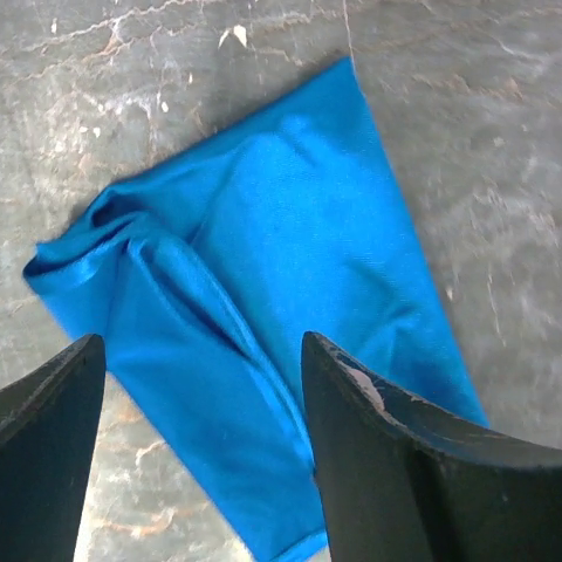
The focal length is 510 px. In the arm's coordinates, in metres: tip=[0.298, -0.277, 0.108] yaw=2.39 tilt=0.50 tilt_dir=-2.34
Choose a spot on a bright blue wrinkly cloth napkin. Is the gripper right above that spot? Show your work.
Bright blue wrinkly cloth napkin: pixel (248, 246)
Where the gripper would land: (200, 248)
Offset right in the image ≈ 0.023 m
Offset up in the image ≈ 0.000 m
Image right, in the arm's axes = (cos(yaw), sin(yaw)) = (cos(2.39), sin(2.39)) = (-0.731, 0.683)
Image up, in the arm's axes = (-sin(yaw), cos(yaw)) = (-0.683, -0.731)
Move = offset right × image right + offset up × image up = 0.023 × (-0.731, 0.683) + 0.000 × (-0.683, -0.731) = (-0.017, 0.016) m
New position = tip + move = (0.298, -0.277) + (-0.017, 0.016) = (0.281, -0.261) m
Distance to move = √((-0.017)² + 0.016²) = 0.023 m
Lined up (within 0.02 m)? 0.023 ≥ 0.02, so no
